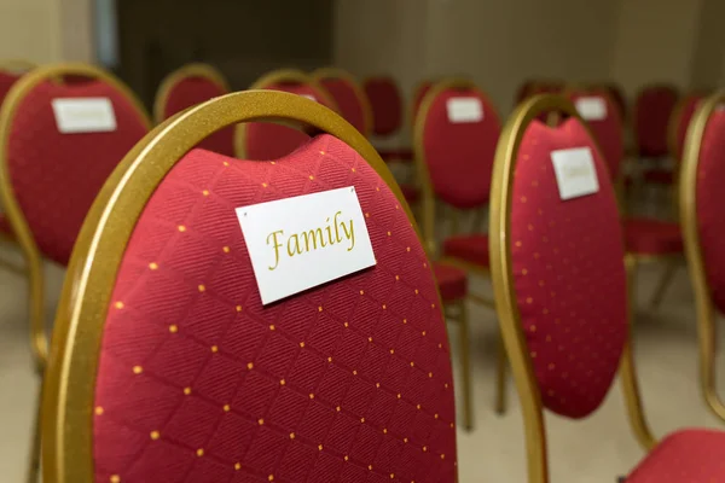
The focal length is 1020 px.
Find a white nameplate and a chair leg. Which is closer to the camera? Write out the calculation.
White nameplate: pixel (305, 240), depth ≈ 122.3 cm
Chair leg: pixel (465, 368), depth ≈ 229.0 cm
Compare the depths: 122.3 < 229.0
Answer: white nameplate
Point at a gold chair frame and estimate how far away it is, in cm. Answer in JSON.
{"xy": [454, 261], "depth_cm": 242.2}
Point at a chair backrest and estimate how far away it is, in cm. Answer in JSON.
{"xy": [558, 273], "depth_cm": 153.2}
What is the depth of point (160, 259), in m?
1.17
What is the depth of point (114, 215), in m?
1.16
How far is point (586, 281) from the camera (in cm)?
157.2
